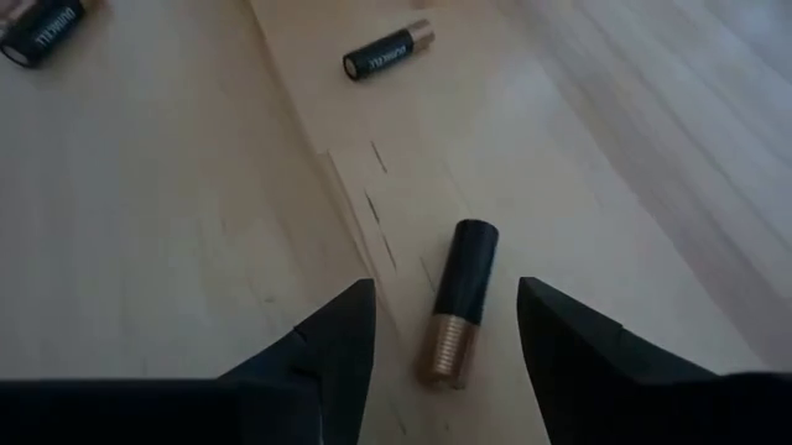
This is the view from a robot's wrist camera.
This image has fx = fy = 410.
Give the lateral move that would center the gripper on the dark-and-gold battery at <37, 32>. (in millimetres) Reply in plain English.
About 136 millimeters to the left, I think.
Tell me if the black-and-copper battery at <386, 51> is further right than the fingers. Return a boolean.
false
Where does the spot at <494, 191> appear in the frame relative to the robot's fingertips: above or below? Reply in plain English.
The spot at <494, 191> appears above the robot's fingertips in the frame.
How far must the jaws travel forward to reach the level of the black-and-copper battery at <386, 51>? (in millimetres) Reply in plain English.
Around 82 millimeters to go.
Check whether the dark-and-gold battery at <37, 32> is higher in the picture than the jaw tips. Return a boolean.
True.
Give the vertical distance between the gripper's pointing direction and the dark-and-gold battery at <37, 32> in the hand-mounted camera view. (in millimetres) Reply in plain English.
It's 69 millimeters up.
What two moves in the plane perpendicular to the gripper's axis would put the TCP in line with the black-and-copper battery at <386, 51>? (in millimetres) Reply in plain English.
Go 16 millimeters to the left and 65 millimeters up.
